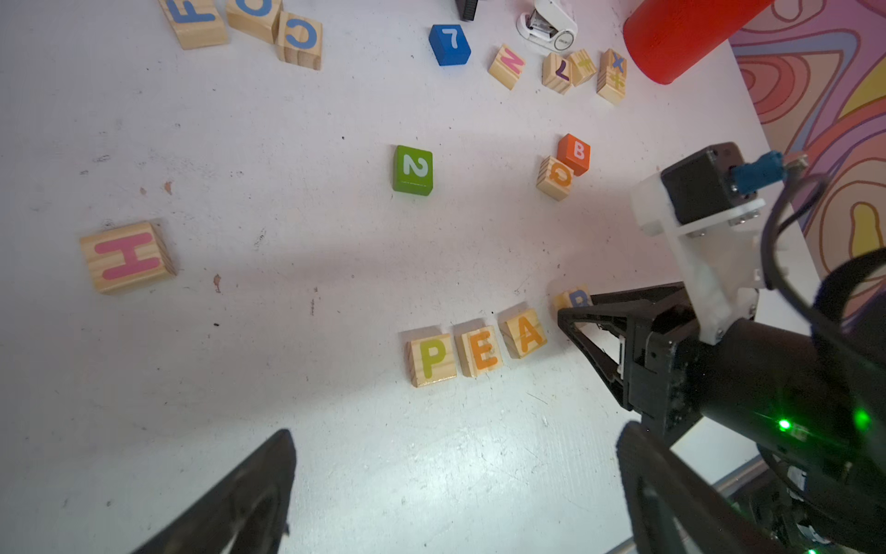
(1) distance left right from fingers to the block located at (523, 336), in mm? Count right as positive.
Solution: 63
(2) distance left right from fingers to the green painted cube located at (412, 171), in mm? Use signs: + is right.
Solution: -24
(3) How far does the TCP still need to travel forward to reach the level of the green painted cube located at (412, 171), in mm?
Solution: 186
(4) Distance the end effector must still advance to draw level with the block located at (523, 336), in mm?
Solution: 136
(5) I'm the arm. In my wrist camera, how far is the green painted cube located at (412, 171) above or below where I'm pointing, in mm? Positive means up.
Solution: 45
